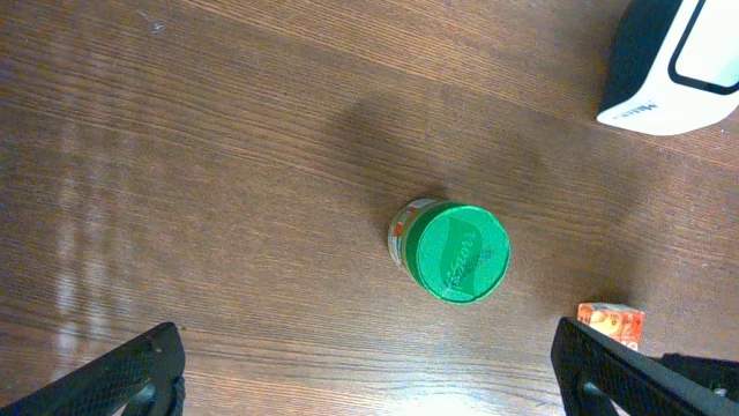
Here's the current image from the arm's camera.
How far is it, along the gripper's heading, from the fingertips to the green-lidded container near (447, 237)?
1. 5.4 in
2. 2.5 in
1.
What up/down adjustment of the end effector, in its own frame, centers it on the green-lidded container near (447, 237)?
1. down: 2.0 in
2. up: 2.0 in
1.
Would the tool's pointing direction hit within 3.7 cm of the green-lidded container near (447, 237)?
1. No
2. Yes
1.
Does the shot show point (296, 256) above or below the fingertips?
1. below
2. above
2.
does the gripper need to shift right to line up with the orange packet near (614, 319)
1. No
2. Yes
2.
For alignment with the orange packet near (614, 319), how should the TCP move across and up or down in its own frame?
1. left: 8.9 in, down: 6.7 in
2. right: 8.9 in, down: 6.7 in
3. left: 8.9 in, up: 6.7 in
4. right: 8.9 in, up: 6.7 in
2.
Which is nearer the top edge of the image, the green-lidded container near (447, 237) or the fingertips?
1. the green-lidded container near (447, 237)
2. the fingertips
1.
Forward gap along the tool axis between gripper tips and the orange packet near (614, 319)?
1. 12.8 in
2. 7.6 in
2.
